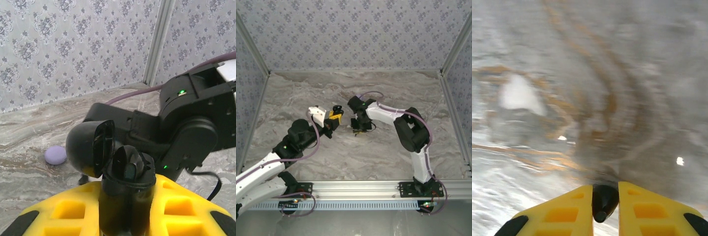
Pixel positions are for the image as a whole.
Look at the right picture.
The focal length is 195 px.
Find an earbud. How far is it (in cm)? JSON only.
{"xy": [603, 203], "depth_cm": 8.8}
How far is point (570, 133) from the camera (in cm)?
9.0
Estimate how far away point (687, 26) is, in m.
0.064
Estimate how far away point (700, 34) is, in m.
0.064
